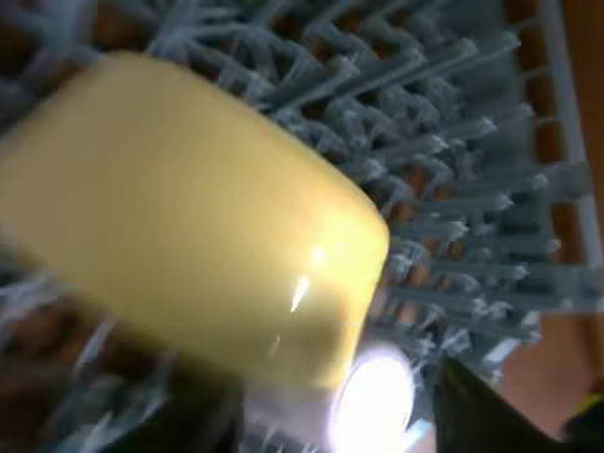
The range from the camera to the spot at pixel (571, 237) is 33.3 cm.
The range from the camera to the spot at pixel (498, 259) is 35.7 cm.
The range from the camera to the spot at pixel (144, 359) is 22.9 cm.
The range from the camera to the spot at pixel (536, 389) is 46.8 cm.
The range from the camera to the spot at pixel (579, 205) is 32.2 cm.
